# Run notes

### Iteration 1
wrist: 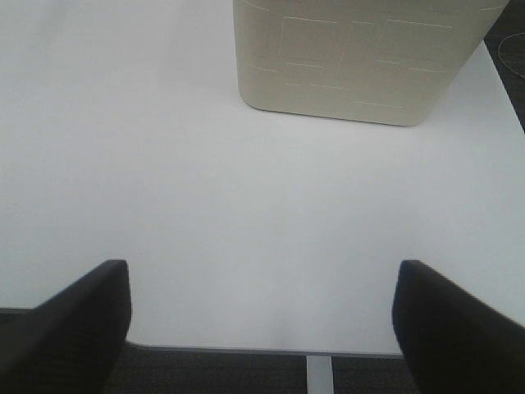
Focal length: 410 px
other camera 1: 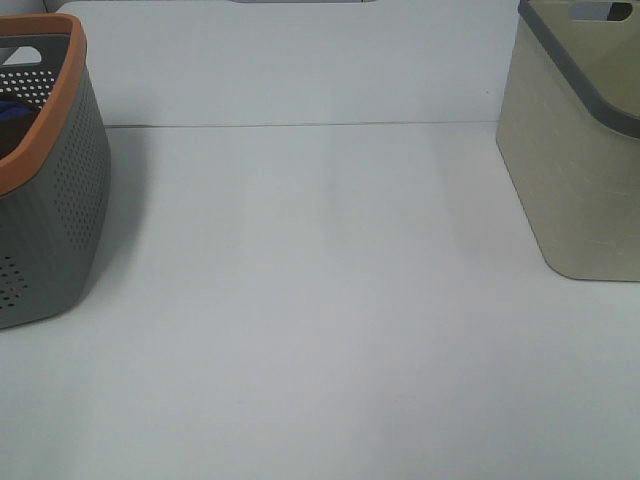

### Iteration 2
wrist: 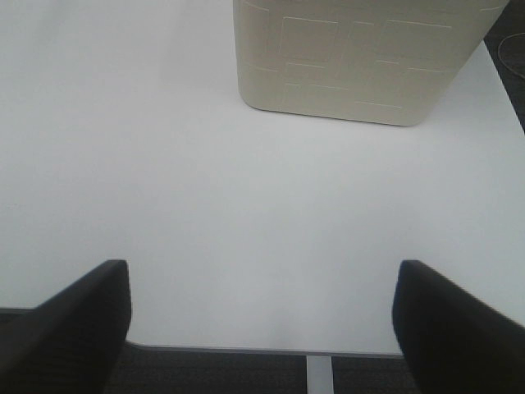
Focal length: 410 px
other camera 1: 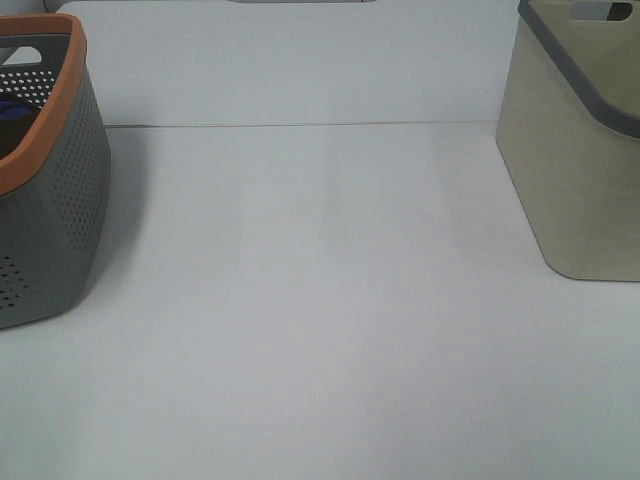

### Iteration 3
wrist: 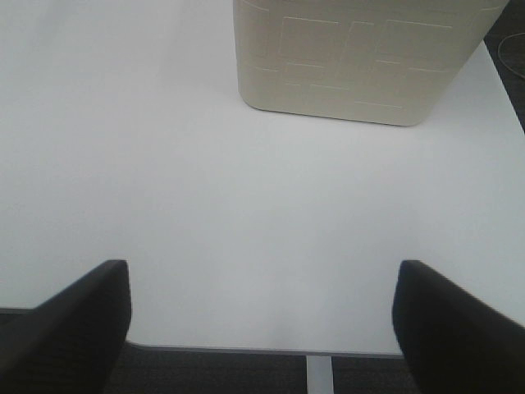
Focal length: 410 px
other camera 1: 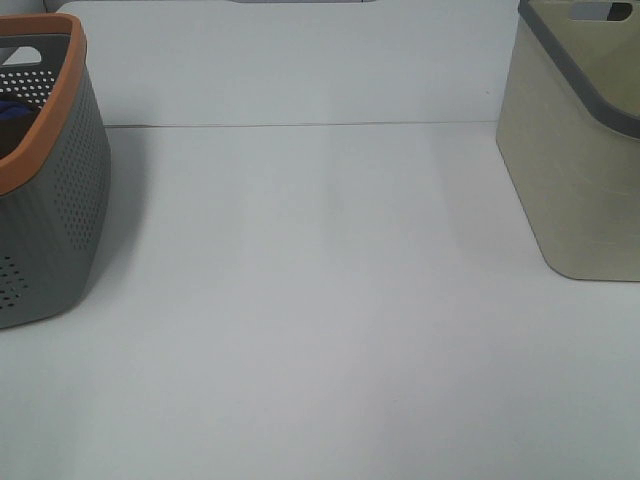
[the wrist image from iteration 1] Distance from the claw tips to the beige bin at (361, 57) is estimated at 31.3 centimetres.
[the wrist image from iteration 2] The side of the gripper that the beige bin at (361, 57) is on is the right.
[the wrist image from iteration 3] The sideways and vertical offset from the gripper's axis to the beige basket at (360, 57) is 9.7 centimetres to the right and 4.4 centimetres up.
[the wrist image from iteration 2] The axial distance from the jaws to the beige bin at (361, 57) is 29.4 centimetres.
